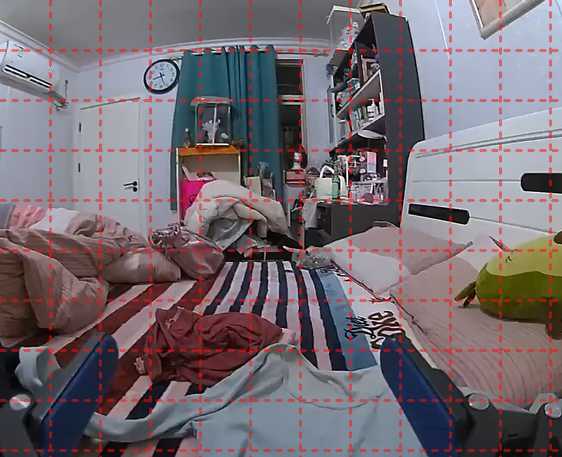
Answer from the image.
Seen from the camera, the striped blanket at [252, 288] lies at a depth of 1.1 metres.
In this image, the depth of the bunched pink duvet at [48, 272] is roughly 0.6 metres.
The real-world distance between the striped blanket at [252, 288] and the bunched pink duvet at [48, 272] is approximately 0.7 metres.
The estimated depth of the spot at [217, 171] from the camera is 3.0 metres.
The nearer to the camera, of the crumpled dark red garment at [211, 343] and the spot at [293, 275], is the crumpled dark red garment at [211, 343].
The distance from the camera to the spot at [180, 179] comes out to 3.0 metres.
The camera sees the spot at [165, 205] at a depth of 3.2 metres.
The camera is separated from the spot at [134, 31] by 2.5 metres.
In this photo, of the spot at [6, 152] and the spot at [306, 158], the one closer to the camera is the spot at [6, 152].
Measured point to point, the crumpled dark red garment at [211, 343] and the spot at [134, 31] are 3.3 metres apart.
